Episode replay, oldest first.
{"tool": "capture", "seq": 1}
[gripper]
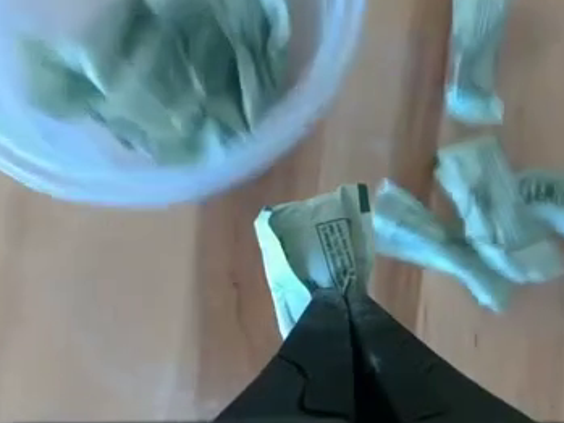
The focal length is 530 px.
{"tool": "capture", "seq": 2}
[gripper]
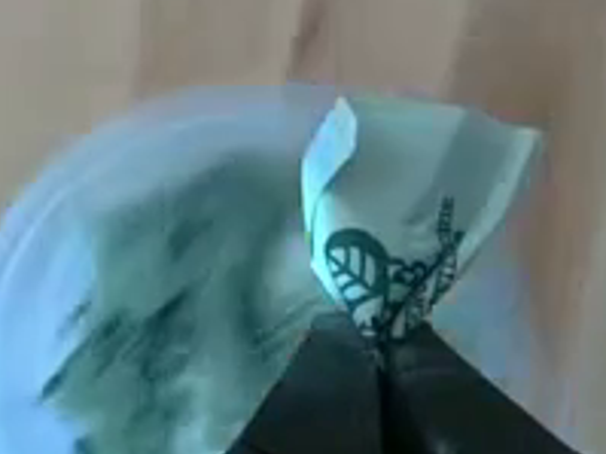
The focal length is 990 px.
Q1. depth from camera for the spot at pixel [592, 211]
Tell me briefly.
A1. Approximately 27.2 centimetres.

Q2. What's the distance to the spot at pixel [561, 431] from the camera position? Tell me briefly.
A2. Roughly 27.0 centimetres from the viewpoint.

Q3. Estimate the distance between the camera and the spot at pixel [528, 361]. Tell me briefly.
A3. 27.1 centimetres.

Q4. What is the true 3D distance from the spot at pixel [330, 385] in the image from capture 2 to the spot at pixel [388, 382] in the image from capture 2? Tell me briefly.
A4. approx 0.6 centimetres

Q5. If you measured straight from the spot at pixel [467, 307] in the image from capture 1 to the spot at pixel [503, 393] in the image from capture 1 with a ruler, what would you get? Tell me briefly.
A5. 3.5 centimetres or so.

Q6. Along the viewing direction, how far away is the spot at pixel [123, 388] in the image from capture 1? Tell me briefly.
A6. Around 19.5 centimetres.

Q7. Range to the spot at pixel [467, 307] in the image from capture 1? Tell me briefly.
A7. It's roughly 19.7 centimetres from the lens.

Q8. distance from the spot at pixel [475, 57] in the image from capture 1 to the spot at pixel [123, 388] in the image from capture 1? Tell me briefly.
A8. Straight line: 18.1 centimetres.

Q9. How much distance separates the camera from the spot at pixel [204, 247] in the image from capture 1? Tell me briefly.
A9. Somewhere near 20.0 centimetres.

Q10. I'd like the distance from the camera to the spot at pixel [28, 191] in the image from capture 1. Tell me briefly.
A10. That's 20.2 centimetres.

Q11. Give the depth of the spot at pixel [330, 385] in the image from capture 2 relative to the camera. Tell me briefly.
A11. I'd say 8.8 centimetres.

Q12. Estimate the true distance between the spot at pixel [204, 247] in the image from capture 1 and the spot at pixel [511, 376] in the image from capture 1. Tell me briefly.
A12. They're about 12.7 centimetres apart.

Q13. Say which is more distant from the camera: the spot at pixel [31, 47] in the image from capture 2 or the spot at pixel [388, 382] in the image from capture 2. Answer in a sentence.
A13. The spot at pixel [31, 47] in the image from capture 2 is the more distant one.

